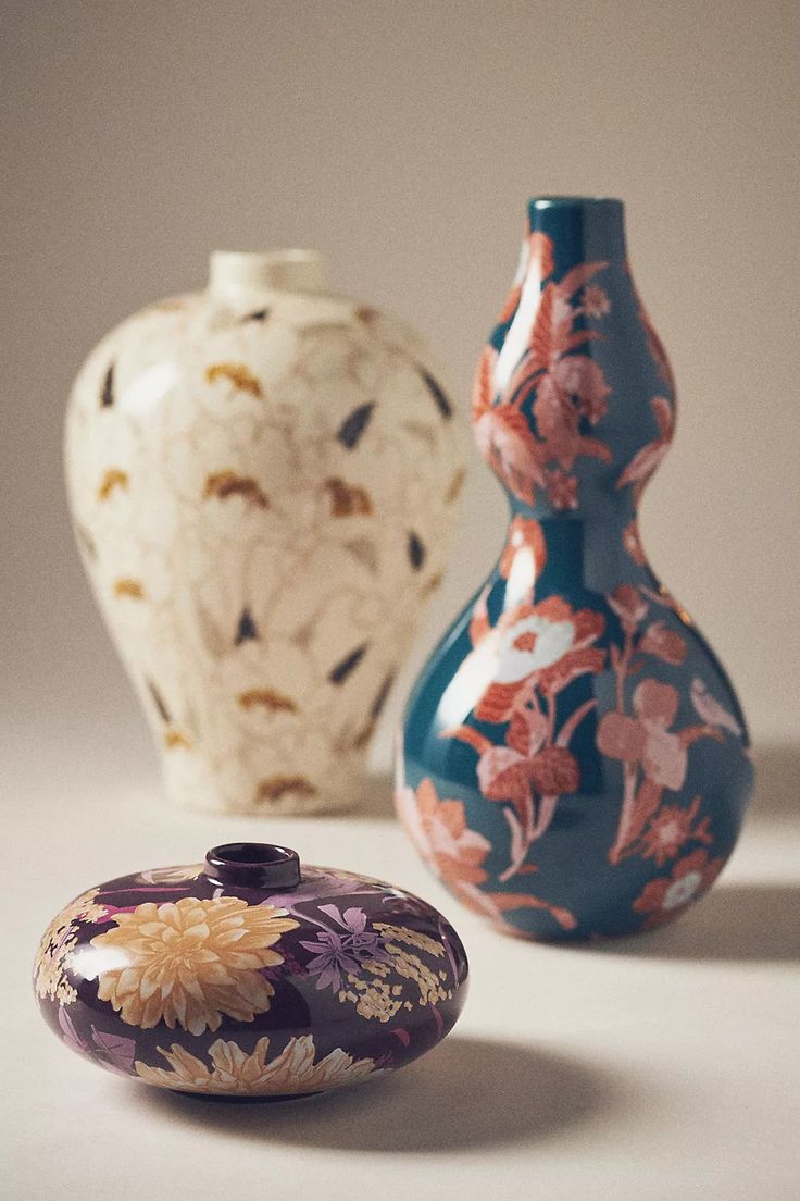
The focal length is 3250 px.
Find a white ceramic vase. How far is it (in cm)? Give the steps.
Pixel: (263, 525)
Edge pixels: (258, 256), (263, 808)
Apparent span = √((263 - 258)² + (808 - 256)²) = 552 px
Physical span ≈ 25.8 cm
Depth = focal length × physical span / apparent span = 3250 × 25.8 / 552 = 151.9 cm
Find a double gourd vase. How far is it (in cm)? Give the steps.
Pixel: (571, 630)
Edge pixels: (571, 203), (577, 936)
Apparent span = √((577 - 571)² + (936 - 203)²) = 733 px
Physical span ≈ 29.6 cm
Depth = focal length × physical span / apparent span = 3250 × 29.6 / 733 = 131.2 cm
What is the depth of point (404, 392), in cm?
152.2
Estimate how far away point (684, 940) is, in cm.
135.0
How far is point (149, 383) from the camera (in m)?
1.51
